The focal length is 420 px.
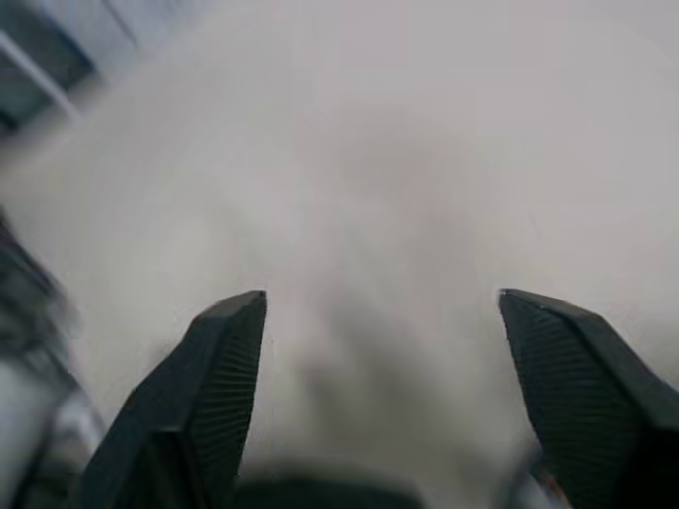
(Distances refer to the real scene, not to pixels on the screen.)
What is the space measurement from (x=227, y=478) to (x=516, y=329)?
0.07 metres

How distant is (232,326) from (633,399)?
0.06m

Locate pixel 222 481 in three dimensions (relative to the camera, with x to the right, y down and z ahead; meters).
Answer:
(-0.018, 0.037, 0.067)

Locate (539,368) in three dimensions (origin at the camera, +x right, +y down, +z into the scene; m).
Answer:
(0.041, 0.023, 0.082)

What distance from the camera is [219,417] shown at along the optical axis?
2.63 inches

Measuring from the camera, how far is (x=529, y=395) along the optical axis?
8.5 cm

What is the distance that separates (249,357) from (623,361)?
66 mm

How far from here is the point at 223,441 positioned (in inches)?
2.68

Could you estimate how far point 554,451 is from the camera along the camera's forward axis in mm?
75

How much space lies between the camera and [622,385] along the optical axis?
6.1cm

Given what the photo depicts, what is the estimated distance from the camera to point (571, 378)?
7.1 cm

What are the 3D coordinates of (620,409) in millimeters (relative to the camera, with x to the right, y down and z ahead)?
(42, 23, 61)

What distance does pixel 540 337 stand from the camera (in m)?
0.08

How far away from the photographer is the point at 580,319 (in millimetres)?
74

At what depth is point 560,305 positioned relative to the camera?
8.2 cm
